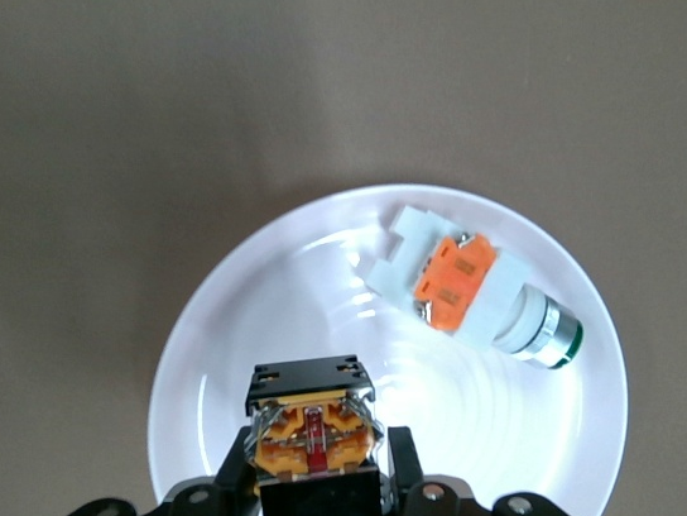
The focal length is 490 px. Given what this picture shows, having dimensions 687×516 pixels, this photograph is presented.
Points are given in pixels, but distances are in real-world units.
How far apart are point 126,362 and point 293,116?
0.363ft

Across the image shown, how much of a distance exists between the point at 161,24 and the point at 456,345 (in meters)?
0.16

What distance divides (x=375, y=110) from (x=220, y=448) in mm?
142

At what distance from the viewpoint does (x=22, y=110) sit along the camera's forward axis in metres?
0.17

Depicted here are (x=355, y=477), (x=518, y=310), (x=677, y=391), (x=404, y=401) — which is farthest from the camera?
(x=677, y=391)

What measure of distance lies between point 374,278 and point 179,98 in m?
0.10

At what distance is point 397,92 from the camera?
0.615 ft

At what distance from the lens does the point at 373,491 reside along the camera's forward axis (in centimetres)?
12.0

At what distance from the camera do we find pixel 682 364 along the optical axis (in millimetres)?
213

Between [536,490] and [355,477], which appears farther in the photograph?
[536,490]

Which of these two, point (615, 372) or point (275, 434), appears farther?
point (615, 372)

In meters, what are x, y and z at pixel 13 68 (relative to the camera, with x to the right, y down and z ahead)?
(-0.113, -0.064, 0.171)

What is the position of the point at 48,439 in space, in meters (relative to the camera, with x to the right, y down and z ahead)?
(-0.110, 0.068, 0.182)

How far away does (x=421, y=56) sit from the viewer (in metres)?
0.19

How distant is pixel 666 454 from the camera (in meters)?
0.21

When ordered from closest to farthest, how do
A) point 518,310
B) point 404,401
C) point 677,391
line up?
point 518,310 < point 404,401 < point 677,391

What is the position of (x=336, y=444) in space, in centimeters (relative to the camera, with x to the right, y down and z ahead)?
(-0.2, 4.8, 12.3)

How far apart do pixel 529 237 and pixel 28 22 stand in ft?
0.63

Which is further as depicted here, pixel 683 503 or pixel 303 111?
pixel 683 503

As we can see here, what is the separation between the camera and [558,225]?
200mm

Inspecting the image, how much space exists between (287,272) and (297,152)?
4.5 centimetres

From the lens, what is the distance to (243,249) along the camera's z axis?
16.9cm

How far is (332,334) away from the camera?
0.614 ft
